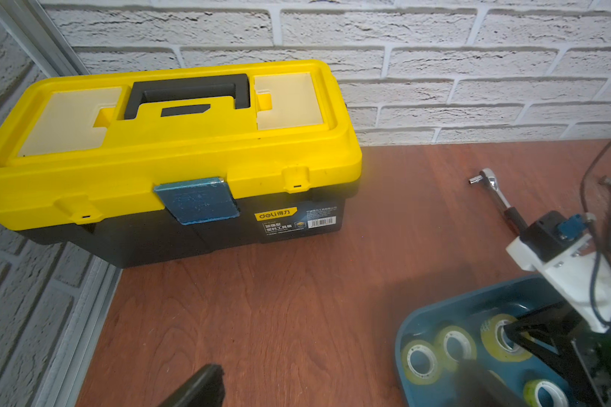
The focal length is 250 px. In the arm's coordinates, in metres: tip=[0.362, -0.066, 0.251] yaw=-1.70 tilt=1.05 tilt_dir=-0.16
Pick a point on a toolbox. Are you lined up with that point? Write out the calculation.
Toolbox: pixel (158, 165)
Going straight down, the gripper lands at: (335, 393)
Error right in the picture ≈ -0.169 m
Error up in the picture ≈ 0.167 m
Picture right, in the arm's axes = (cos(yaw), sin(yaw)) = (cos(-1.70), sin(-1.70)) = (-0.129, -0.992)
Picture up, in the arm's axes = (-sin(yaw), cos(yaw)) = (0.992, -0.129)
Move = error right × picture right + error up × picture up = -0.169 × (-0.129, -0.992) + 0.167 × (0.992, -0.129) = (0.187, 0.146) m
Goal = tip + move = (0.362, -0.066) + (0.187, 0.146) = (0.549, 0.080) m
Length of the move = √(0.187² + 0.146²) = 0.237 m
Lined up (within 0.02 m)? 0.237 ≥ 0.02, so no
